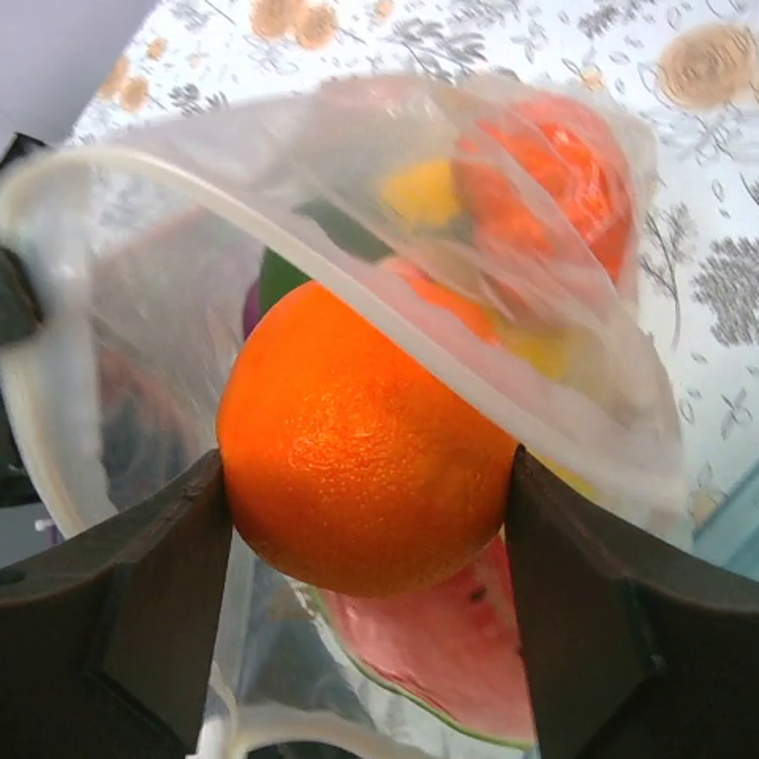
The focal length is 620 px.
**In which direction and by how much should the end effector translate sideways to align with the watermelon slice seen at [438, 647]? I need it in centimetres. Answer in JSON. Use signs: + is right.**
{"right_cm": 1.8}

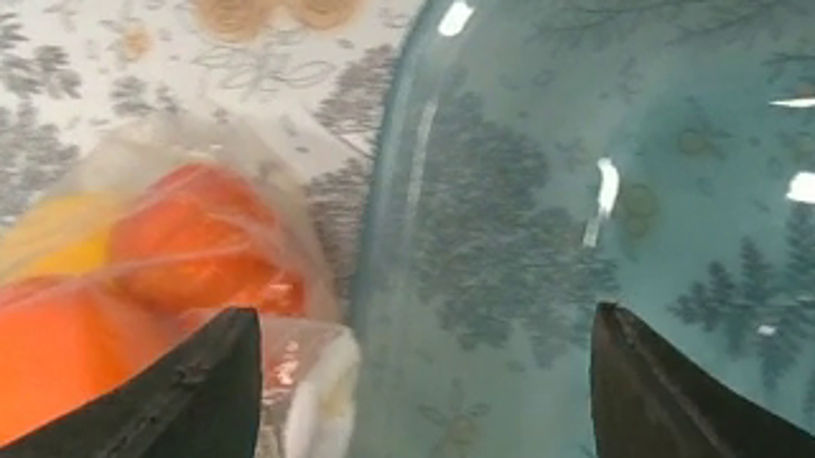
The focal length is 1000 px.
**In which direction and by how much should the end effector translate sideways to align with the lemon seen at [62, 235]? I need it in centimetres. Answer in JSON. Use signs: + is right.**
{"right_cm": -12.2}

